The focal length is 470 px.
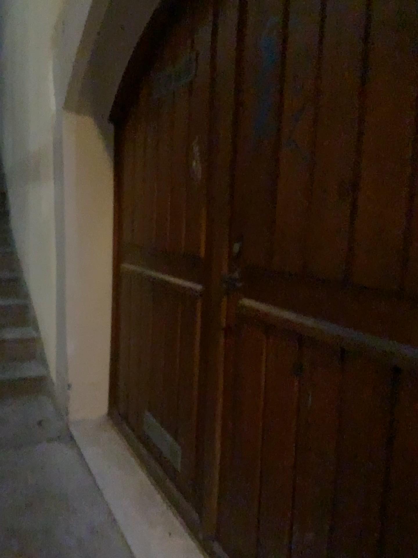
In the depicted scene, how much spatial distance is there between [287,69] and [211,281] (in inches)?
27.8

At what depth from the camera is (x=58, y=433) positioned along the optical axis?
100 inches

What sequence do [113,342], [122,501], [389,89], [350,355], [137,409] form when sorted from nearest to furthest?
[389,89] → [350,355] → [122,501] → [137,409] → [113,342]

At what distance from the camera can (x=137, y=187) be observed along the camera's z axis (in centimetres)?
229

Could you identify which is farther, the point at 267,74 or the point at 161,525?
the point at 161,525

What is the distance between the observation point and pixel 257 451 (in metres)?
1.40

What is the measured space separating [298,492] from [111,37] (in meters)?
1.93

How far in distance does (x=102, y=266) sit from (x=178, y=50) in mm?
1199

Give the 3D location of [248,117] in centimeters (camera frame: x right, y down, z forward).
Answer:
(12, -47, 143)

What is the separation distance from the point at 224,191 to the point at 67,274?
130cm

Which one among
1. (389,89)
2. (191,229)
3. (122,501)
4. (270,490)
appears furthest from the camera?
(122,501)

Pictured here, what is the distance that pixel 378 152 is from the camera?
0.99m

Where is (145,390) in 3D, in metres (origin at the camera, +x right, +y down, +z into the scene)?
(-0.30, 0.56, 2.24)

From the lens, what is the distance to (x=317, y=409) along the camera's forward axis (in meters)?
1.16

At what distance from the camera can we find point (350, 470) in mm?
1068

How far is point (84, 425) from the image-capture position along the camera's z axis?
261 centimetres

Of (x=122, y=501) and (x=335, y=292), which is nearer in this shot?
(x=335, y=292)

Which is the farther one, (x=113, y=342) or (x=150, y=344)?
(x=113, y=342)

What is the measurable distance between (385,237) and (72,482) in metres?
1.80

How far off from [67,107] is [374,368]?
2023 millimetres

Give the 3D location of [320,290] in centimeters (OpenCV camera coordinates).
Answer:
(28, 4, 117)

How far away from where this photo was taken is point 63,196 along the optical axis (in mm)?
2566

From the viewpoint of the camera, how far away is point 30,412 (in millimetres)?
2789
